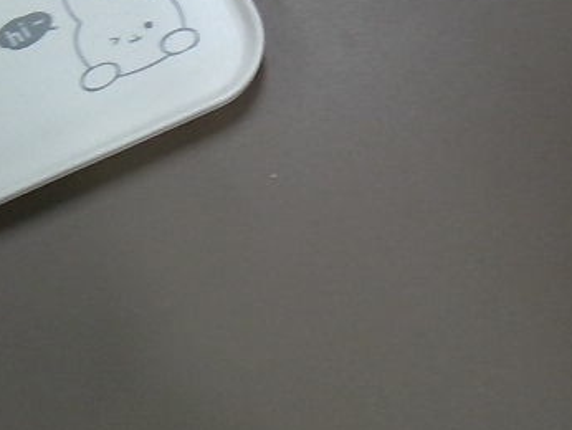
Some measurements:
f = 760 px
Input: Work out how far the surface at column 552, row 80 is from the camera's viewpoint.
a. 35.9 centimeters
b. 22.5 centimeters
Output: a.
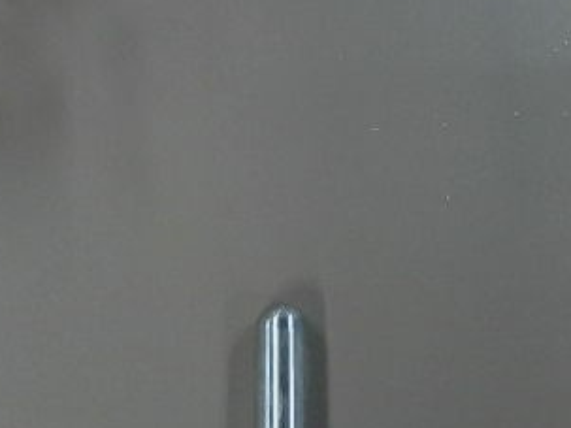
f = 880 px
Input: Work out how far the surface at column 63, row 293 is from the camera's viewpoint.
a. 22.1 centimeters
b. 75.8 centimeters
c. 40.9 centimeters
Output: c.
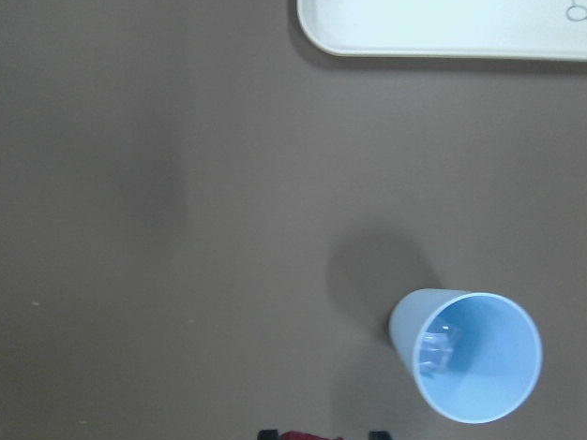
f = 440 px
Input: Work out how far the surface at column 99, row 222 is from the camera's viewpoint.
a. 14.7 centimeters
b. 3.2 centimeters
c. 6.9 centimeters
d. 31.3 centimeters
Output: d.
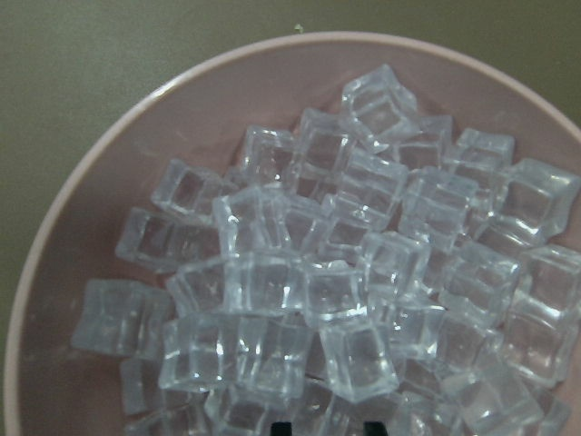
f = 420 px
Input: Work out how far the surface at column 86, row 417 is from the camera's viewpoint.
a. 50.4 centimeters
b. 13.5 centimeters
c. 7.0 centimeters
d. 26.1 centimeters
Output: b.
